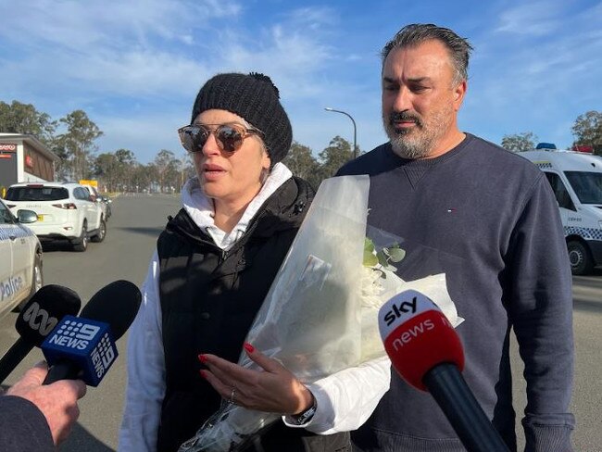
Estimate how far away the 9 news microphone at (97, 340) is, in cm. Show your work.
Opposite edges: (120, 280), (50, 384)
Physical span parallel to the image plane ≈ 31.8 cm
Span in the image = sqrt((120 - 50)^2 + (384 - 280)^2) = 125 px
Focal length ≈ 530 px
Depth = focal length * physical span / span in the image = 530 * 31.8 / 125 = 134.8 cm
